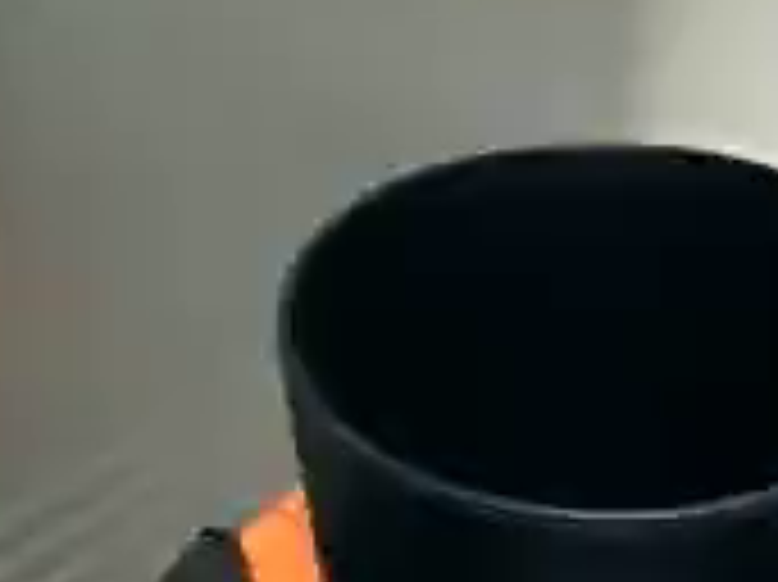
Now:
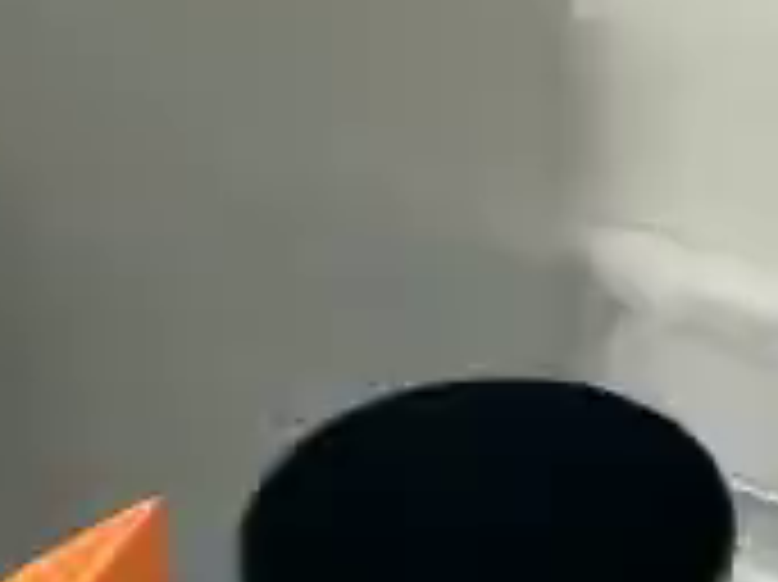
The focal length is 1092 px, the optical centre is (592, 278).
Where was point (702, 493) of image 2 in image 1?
out of view
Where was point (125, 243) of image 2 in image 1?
out of view
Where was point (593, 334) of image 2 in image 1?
hidden
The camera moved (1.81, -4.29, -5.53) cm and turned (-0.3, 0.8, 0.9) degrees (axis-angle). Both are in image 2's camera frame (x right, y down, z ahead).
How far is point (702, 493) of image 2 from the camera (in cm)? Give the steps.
In image 1: out of view, so can't triangulate
Depth ≈ 20.7 cm
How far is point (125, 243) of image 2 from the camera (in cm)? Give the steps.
In image 1: out of view, so can't triangulate
Depth ≈ 24.8 cm
